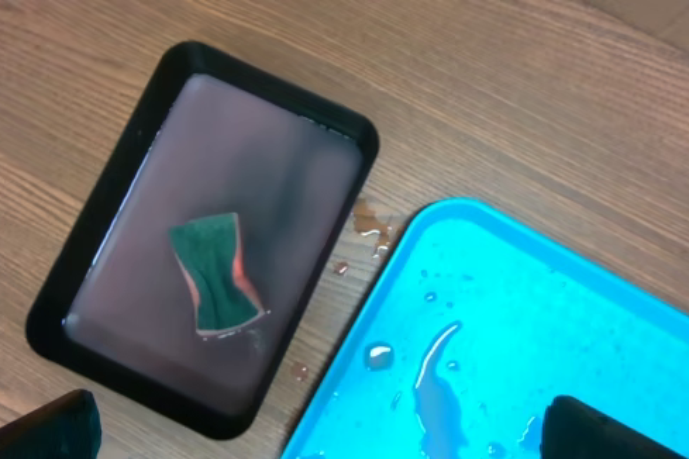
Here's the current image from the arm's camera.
[request] Which is narrower in reality: the green sponge or the black tray near (189, 61)?
[reply] the green sponge
[request] Tell me: right or left, which way does the black tray near (189, 61) have to move to be centred across the width of the photo?
[reply] right
[request] What 3D move in camera directions (left/right, up/down, forward/back) takes the green sponge near (205, 240) to the position of the black tray near (189, 61)?
[reply] left 20 millimetres, up 151 millimetres, forward 25 millimetres
